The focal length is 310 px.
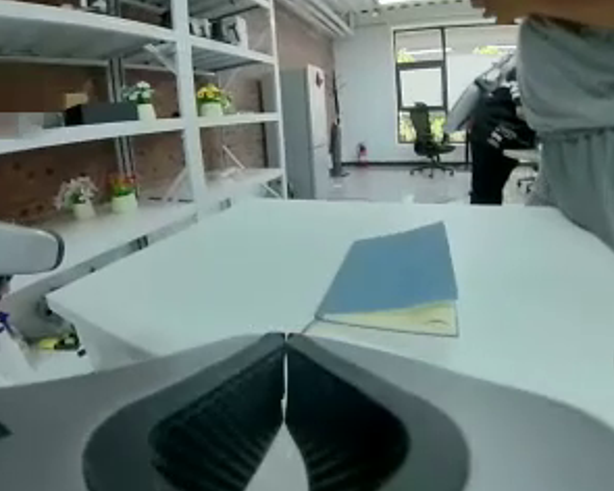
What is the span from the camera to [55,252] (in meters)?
0.147

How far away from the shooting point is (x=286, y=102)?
291.4 cm

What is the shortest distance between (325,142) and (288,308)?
327.4cm

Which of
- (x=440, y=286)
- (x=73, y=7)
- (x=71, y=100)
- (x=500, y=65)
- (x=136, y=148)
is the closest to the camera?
(x=440, y=286)

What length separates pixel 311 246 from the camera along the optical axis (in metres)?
0.546

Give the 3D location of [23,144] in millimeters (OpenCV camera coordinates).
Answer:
(-866, -274, 718)

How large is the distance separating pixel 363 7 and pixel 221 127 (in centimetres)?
389.4

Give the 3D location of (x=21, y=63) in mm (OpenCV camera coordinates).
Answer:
(-1399, -831, 1021)

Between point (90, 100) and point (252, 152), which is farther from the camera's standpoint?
point (252, 152)

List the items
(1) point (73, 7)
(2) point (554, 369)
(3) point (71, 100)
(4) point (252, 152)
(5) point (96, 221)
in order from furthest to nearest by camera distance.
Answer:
(4) point (252, 152), (5) point (96, 221), (3) point (71, 100), (1) point (73, 7), (2) point (554, 369)

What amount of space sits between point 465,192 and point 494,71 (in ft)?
7.705

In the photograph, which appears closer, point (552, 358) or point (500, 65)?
point (552, 358)

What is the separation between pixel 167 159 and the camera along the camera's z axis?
2065 mm

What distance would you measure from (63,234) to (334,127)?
4300 millimetres

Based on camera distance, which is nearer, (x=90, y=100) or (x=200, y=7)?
(x=90, y=100)

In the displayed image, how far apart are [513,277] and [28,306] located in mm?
1857

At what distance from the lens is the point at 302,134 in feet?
9.838

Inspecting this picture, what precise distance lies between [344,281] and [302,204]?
41.1 centimetres

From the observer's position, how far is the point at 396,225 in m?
0.606

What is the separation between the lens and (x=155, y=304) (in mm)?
393

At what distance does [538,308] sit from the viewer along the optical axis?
0.324 metres

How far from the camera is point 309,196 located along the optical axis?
324.3 centimetres

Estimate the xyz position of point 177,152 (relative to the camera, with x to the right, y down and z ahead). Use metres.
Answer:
(-0.962, -0.670, 2.151)
